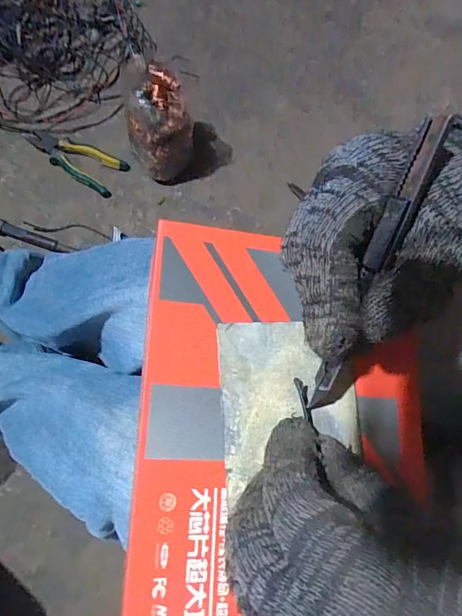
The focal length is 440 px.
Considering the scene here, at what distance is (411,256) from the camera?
18.1 cm

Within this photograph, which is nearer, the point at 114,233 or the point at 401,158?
the point at 401,158

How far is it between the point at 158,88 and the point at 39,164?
0.824 ft

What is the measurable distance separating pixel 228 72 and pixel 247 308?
0.770 meters

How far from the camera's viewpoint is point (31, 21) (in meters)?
0.777

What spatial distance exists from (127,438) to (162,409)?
7.8 cm

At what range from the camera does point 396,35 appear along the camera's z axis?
3.118ft

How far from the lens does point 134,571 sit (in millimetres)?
190

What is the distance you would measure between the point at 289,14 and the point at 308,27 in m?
0.049

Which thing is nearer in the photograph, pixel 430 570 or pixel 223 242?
pixel 430 570

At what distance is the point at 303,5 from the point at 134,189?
1.840 ft

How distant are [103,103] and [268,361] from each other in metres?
0.757

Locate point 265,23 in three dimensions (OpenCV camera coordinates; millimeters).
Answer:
(71, -579, 889)

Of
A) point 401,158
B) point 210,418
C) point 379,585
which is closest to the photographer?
point 379,585

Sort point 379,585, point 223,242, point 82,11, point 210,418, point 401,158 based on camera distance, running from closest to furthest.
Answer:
1. point 379,585
2. point 401,158
3. point 210,418
4. point 223,242
5. point 82,11

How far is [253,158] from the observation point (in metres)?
0.813

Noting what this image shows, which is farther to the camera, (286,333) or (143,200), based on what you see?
(143,200)

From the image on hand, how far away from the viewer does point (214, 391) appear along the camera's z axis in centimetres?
21.6

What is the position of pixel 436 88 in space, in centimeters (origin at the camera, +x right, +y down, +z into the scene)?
(43.9, -46.8, 93.2)

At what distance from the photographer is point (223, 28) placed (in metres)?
0.873

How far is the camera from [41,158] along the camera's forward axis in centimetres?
75.1

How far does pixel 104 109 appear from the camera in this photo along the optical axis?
0.810m

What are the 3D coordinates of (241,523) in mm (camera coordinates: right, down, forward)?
(4, 86, 173)
